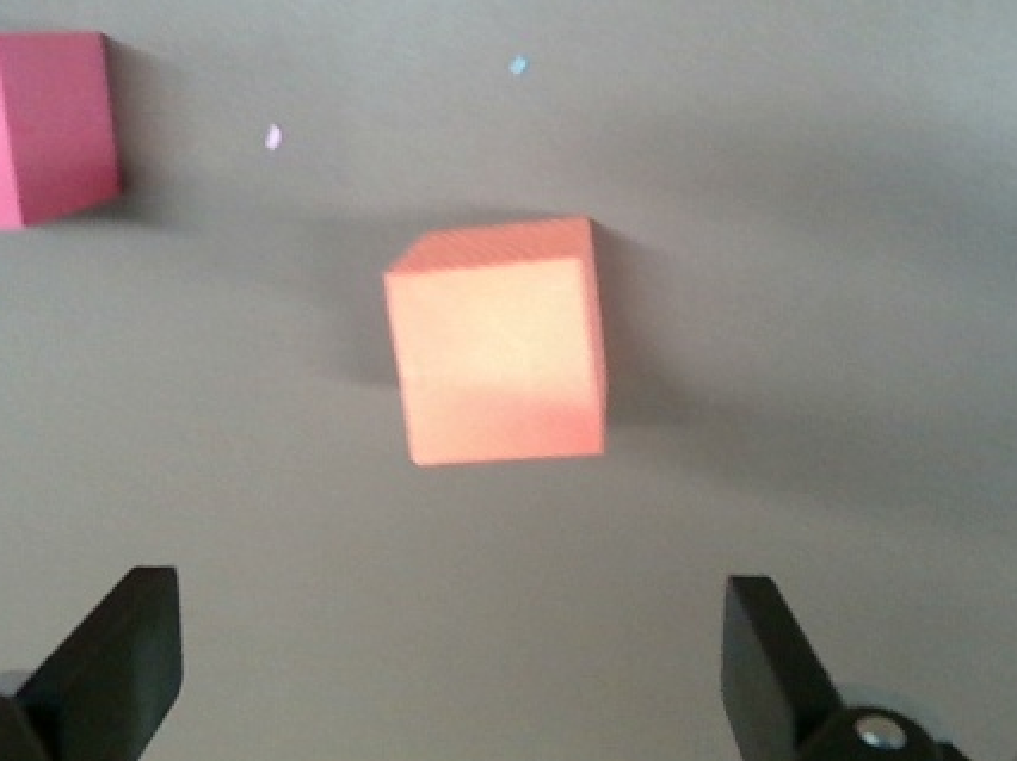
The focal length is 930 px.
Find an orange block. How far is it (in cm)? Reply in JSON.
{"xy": [490, 304], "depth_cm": 27.4}
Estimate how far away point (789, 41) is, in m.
0.302
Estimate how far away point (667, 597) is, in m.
0.358
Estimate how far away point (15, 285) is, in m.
0.356
